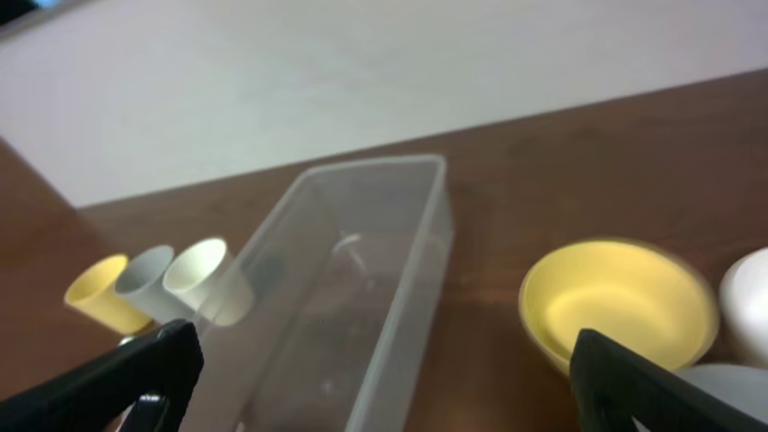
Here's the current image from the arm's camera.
Assuming x increases rightward, does the pale round cup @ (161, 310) have a larger x-coordinate than the image's centre pixel? no
Reading the photo right to left like a line of Arabic text, do you come to the pale round cup after or before the photo's centre? after
